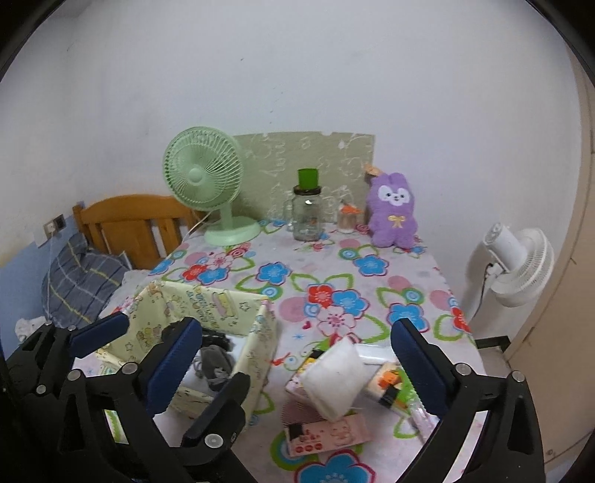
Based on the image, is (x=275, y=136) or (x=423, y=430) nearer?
(x=423, y=430)

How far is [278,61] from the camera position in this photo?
480mm

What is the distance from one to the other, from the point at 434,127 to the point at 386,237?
37.5cm

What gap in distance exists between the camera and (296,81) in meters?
0.509

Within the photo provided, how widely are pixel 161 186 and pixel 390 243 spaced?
79.9cm

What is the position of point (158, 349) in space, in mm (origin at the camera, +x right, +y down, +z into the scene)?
(-57, 39, 77)

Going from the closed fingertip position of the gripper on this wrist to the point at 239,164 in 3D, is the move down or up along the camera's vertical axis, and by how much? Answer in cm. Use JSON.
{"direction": "up", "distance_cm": 23.8}

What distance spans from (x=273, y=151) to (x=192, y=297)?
0.501 meters

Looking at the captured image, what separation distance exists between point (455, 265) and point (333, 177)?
22.00 inches

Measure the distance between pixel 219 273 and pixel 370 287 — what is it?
32.0 centimetres

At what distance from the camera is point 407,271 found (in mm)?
469

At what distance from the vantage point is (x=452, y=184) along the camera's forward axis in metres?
0.575

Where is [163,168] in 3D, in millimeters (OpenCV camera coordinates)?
(-331, -215, 475)

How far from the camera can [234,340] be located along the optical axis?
316 millimetres

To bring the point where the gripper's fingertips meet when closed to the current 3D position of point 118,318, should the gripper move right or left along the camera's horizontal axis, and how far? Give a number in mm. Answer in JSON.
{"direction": "left", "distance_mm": 129}

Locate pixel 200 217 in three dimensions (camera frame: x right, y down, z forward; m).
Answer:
(-0.333, -0.132, 0.748)

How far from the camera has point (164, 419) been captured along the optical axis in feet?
0.658

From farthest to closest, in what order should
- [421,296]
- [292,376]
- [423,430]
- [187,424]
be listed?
[421,296] > [292,376] > [187,424] > [423,430]

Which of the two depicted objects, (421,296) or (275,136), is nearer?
(421,296)

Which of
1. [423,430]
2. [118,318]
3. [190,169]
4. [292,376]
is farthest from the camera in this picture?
[190,169]

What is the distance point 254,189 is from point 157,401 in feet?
2.285

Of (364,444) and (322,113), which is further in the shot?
(322,113)

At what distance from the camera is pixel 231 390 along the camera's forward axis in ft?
0.297

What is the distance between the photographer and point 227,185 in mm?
487

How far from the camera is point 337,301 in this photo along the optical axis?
1.316 ft

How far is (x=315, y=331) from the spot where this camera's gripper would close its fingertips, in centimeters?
23.4

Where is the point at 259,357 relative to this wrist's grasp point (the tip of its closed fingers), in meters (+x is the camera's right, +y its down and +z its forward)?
(-0.041, 0.078, 0.105)
